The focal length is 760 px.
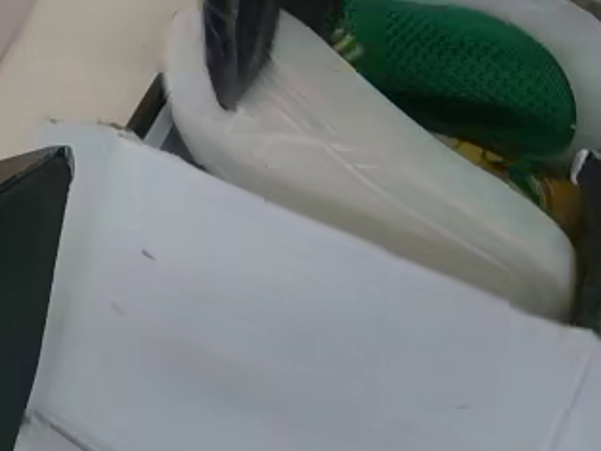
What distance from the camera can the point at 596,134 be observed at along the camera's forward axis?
27.1 cm

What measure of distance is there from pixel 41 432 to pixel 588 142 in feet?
0.743

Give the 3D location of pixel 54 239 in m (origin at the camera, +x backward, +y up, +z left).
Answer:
(-0.095, -0.002, 0.031)

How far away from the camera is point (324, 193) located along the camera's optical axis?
0.260 meters

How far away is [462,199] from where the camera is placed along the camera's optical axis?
9.79 inches

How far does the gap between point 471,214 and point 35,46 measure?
254mm

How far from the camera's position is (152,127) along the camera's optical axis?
298 millimetres

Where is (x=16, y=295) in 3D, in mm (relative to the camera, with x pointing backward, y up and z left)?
(-80, -7, 30)

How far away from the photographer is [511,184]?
0.276m

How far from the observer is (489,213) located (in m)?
0.248

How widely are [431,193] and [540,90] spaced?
0.202ft

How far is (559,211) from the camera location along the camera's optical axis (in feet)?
0.902

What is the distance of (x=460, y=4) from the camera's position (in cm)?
30.1

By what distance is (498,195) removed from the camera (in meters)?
0.251

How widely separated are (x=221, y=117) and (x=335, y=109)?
0.042 meters

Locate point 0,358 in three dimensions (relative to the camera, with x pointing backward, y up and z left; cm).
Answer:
(-7.7, -1.3, 3.0)

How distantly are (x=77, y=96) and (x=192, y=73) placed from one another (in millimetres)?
113

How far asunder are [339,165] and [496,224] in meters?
0.054
